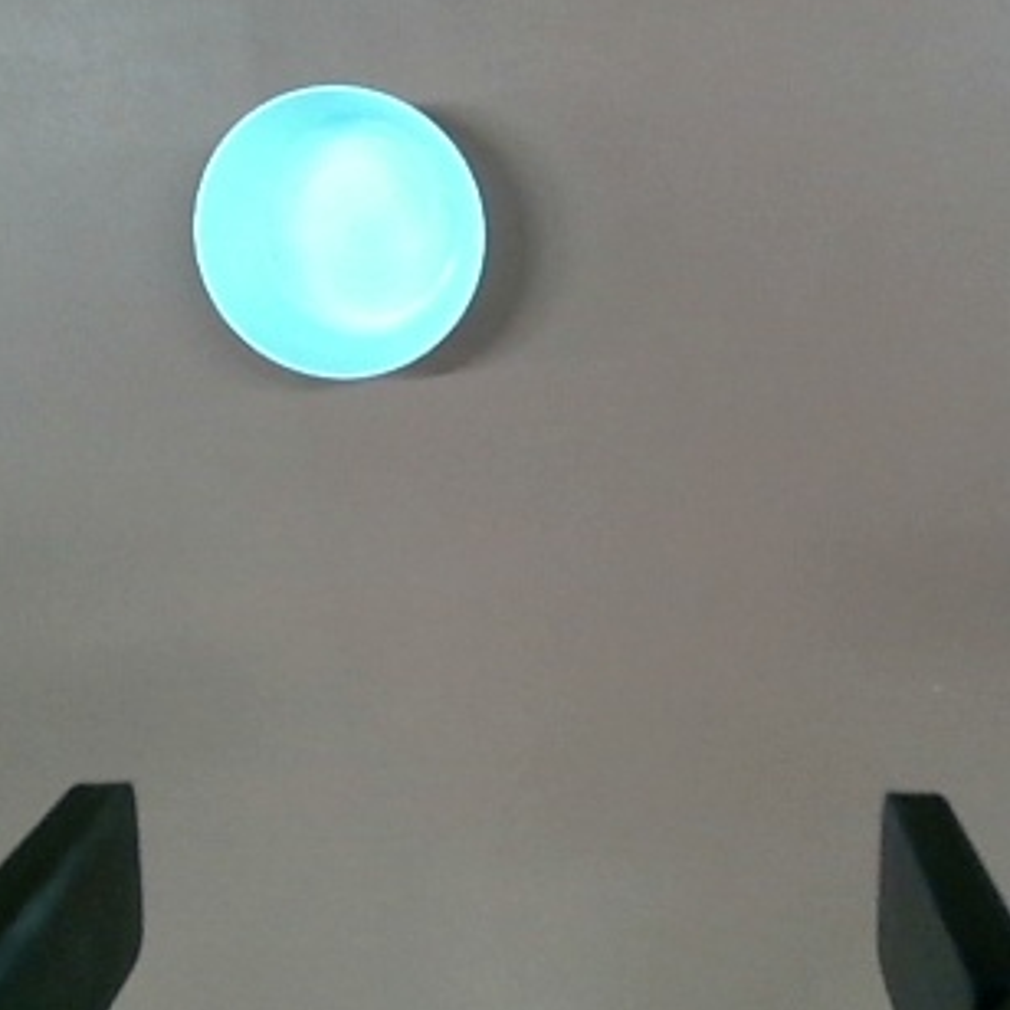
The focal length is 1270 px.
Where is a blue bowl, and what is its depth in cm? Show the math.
Pixel: (339, 198)
Edge pixels: (339, 86), (339, 378)
Size in pixels = 378 - 86 = 292 px
Real size ≈ 12.3 cm
Depth = focal length · real size / size in pixels = 1270 · 12.3 / 292 = 53.5 cm
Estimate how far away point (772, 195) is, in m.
0.55
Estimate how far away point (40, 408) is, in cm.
58.3
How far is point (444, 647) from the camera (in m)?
0.59
